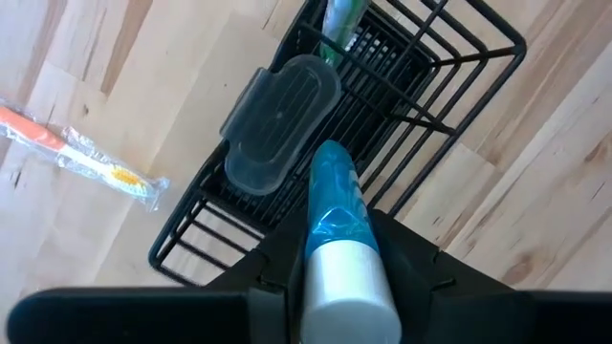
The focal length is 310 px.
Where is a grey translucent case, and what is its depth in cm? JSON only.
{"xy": [278, 124], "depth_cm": 12.2}
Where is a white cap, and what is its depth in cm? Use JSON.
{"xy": [350, 295], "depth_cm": 6.7}
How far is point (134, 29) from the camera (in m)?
0.194
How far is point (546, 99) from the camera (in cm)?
21.4
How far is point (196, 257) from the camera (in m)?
0.237
